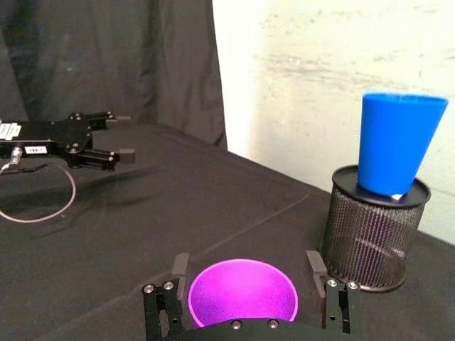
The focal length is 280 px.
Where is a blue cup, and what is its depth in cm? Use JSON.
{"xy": [400, 123], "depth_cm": 21.6}
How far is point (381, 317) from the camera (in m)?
0.239
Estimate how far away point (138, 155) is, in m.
0.614
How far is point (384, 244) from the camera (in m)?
0.244
